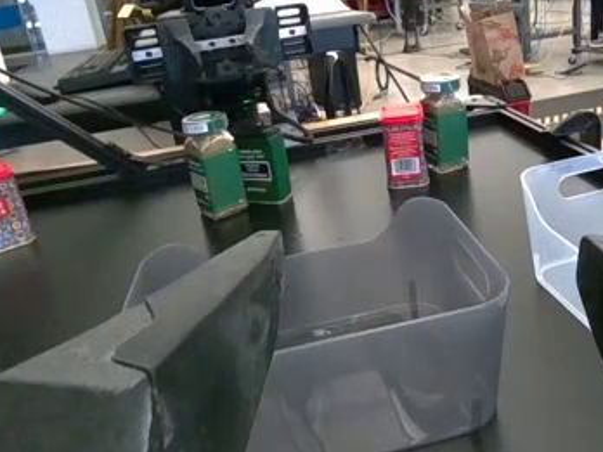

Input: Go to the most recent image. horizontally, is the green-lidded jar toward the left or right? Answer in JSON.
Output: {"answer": "left"}
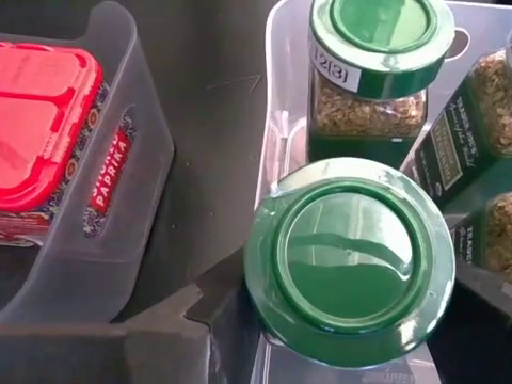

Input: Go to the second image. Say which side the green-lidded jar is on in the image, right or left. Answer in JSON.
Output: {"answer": "right"}
